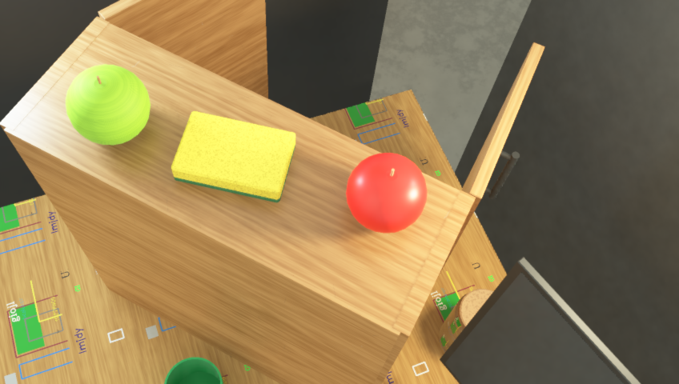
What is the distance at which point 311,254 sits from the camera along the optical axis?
67.7cm

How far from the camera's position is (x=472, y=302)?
3.372ft

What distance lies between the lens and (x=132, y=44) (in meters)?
0.775

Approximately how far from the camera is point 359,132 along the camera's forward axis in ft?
4.321

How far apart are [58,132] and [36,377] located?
525 millimetres

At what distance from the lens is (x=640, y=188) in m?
1.142

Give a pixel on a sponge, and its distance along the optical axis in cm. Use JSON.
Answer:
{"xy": [234, 157], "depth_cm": 69.2}

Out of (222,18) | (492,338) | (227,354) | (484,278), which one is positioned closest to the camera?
(492,338)

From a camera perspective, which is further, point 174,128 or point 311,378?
point 311,378

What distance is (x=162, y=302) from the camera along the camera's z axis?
1022 millimetres

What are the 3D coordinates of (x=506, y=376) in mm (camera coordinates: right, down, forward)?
(194, 214, 822)

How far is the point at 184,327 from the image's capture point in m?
1.100

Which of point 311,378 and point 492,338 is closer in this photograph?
point 492,338

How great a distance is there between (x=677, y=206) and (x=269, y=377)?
0.675 meters

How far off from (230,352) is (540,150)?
729 mm

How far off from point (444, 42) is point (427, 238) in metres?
1.837

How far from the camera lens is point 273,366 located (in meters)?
1.020

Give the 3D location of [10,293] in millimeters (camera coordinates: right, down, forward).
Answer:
(-526, 162, 1132)
